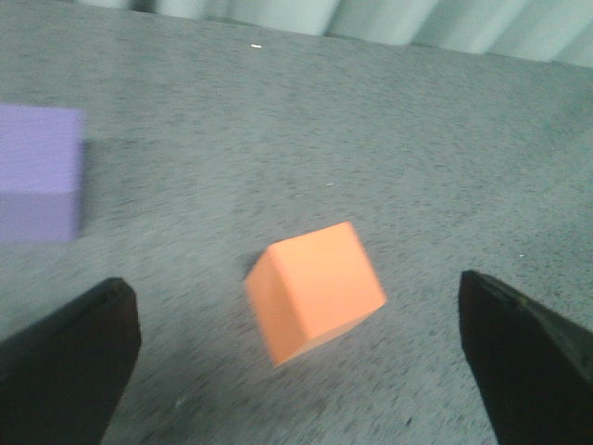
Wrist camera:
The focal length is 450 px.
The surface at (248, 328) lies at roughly 30.1 cm from the camera.
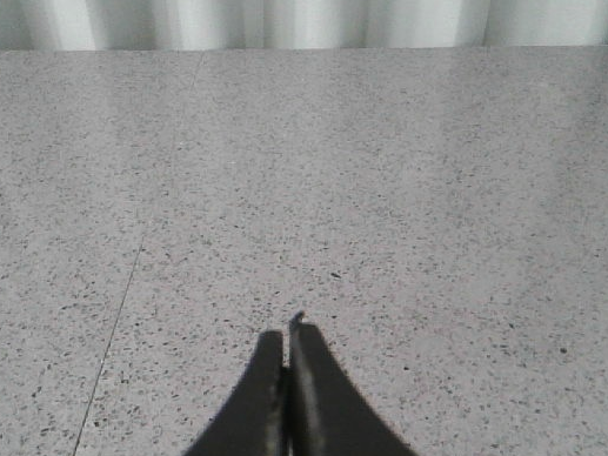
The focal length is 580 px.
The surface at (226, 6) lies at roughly 59.9 cm from the camera.
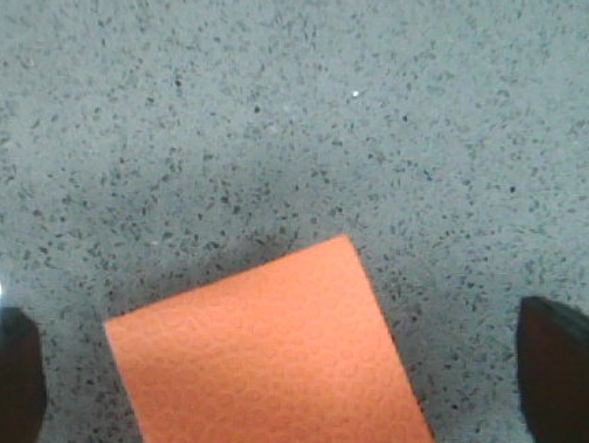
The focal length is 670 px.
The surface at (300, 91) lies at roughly 24.1 cm from the camera.
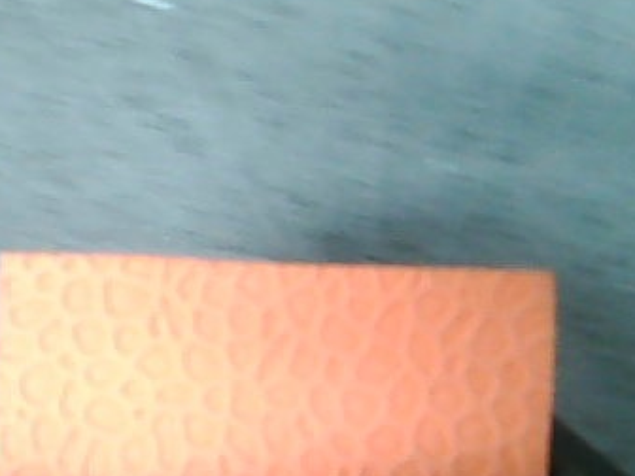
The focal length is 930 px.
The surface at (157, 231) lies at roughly 22.8 cm from the camera.
